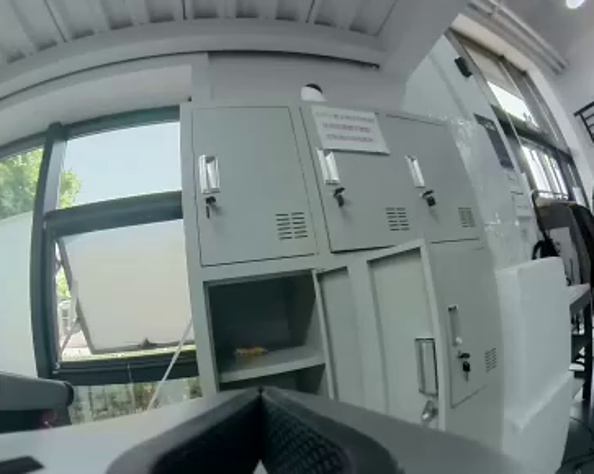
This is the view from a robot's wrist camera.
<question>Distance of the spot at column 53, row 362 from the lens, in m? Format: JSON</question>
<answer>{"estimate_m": 0.795}</answer>
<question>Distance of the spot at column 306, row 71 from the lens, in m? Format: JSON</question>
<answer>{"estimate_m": 1.420}</answer>
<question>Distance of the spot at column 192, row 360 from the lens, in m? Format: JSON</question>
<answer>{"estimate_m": 0.996}</answer>
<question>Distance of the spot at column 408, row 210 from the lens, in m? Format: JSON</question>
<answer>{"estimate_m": 0.671}</answer>
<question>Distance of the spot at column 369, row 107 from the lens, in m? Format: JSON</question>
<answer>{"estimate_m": 0.750}</answer>
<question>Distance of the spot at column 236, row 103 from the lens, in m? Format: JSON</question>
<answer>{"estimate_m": 0.624}</answer>
